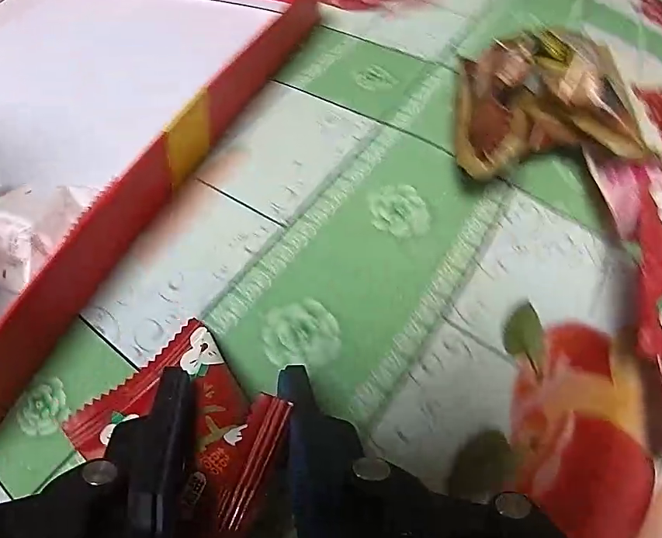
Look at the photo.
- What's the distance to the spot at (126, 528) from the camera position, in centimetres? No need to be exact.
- about 7 centimetres
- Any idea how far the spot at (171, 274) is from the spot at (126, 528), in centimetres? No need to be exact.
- about 9 centimetres
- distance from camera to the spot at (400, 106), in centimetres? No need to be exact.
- about 20 centimetres
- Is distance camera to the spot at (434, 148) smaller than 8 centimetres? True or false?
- false
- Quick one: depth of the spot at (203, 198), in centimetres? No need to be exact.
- about 16 centimetres
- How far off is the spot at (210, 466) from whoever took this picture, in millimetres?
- about 100 millimetres
